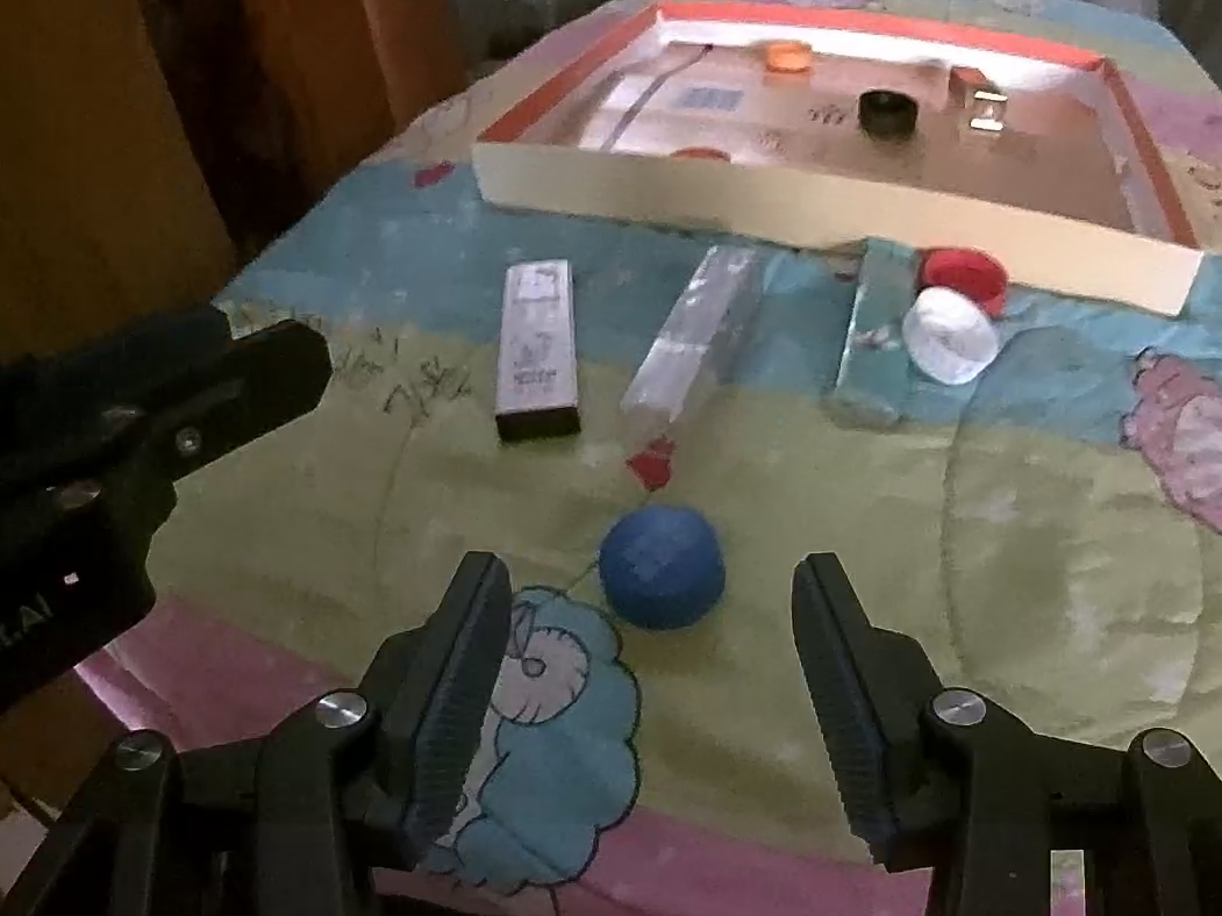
Picture the camera frozen in place: which way must the pastel sheep-print cloth at x=1195, y=523 move to reach the horizontal centre of the image?
(A) right
(B) left
(B) left
To end up at the blue cap at x=659, y=555, should the pastel sheep-print cloth at x=1195, y=523 be nudged left or right?
(A) right
(B) left
(B) left
Suppose the fingers open to 40 mm. Is the blue cap at x=659, y=555 too wide to slip between them?
(A) No
(B) Yes
(A) No
